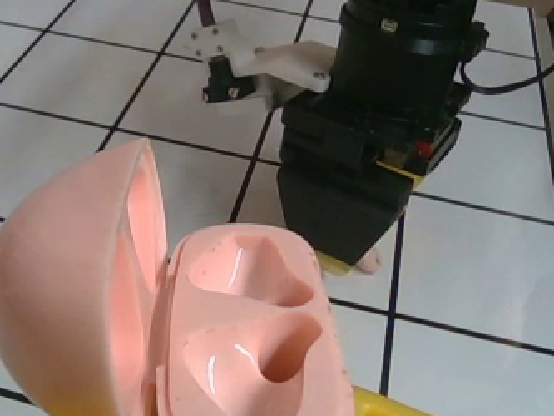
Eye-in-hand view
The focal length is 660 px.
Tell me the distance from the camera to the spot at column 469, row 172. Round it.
18 in

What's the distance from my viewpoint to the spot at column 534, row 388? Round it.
13 in

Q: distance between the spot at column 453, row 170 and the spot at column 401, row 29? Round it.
7 in

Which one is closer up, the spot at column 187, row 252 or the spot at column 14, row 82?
the spot at column 187, row 252

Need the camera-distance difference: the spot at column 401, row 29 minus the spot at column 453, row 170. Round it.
-7 in

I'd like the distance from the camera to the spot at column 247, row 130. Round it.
18 in

